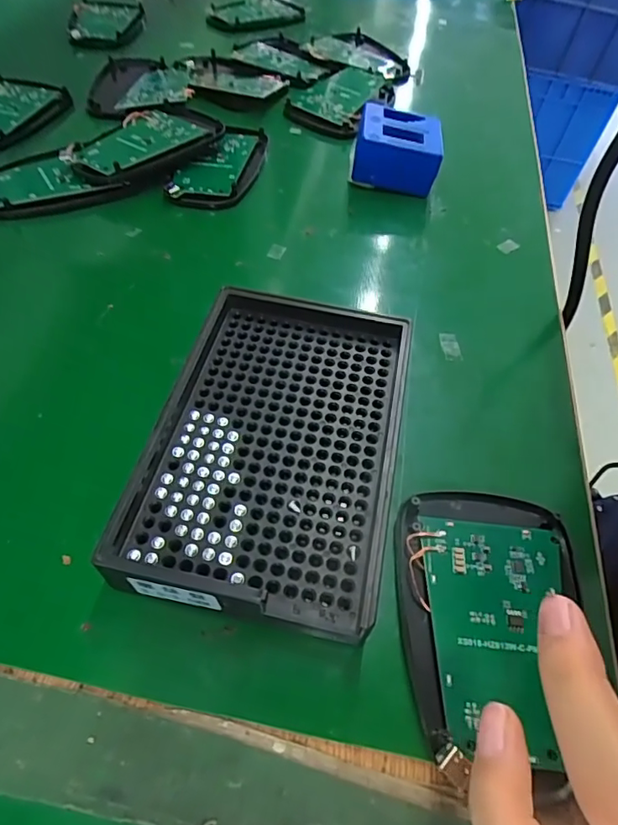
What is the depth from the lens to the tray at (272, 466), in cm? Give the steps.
Edge pixels: (301, 301), (229, 611)
Physical size across the view ~ 12.7 cm
Apparent size = sqrt((301 - 229)**2 + (611 - 301)**2) = 318 px
Focal length ~ 510 px
Distance = focal length * physical size / apparent size = 510 * 12.7 / 318 = 20.4 cm
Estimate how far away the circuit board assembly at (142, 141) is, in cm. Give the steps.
Edge pixels: (70, 166), (221, 123)
Physical size across the view ~ 10.3 cm
Apparent size = sqrt((221 - 70)**2 + (166 - 123)**2) = 157 px
Distance = focal length * physical size / apparent size = 510 * 10.3 / 157 = 33.5 cm
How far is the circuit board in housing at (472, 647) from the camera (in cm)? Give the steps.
Edge pixels: (462, 492), (462, 792)
Physical size across the view ~ 10.3 cm
Apparent size = 792 - 492 = 300 px
Distance = focal length * physical size / apparent size = 510 * 10.3 / 300 = 17.5 cm
